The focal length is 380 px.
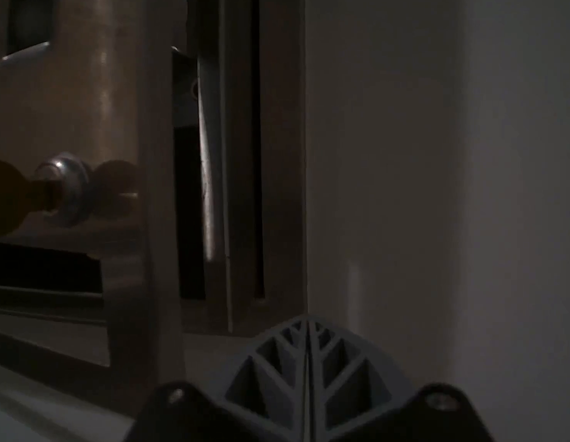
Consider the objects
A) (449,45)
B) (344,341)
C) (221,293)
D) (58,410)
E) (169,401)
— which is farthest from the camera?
(58,410)

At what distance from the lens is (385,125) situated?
195 millimetres

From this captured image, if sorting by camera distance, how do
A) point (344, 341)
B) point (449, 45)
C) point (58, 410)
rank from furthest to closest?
point (58, 410), point (449, 45), point (344, 341)

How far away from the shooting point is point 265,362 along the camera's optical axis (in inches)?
3.70

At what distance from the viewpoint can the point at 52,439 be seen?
0.870 feet

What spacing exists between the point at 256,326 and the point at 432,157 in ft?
0.447

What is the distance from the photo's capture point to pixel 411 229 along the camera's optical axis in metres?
0.200

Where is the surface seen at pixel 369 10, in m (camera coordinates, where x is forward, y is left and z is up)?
(0.188, -0.044, 0.112)

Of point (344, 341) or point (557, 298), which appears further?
point (557, 298)

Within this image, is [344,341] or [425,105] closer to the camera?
[344,341]

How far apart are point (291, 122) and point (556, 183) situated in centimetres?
14.8

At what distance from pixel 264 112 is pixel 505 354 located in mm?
195

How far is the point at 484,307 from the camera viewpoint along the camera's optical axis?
0.198m

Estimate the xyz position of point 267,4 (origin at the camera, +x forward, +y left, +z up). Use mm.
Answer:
(194, 10, 117)

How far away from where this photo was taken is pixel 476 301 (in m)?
0.199

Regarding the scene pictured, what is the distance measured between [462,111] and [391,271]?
0.094 m

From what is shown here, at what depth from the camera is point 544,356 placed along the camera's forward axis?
0.643ft

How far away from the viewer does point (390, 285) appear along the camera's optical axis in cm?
20.5

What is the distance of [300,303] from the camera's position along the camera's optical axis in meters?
0.212

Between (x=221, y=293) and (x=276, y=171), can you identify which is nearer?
(x=221, y=293)

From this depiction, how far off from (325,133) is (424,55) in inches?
2.61

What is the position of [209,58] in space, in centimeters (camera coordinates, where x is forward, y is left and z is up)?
(14.8, 3.1, 6.6)
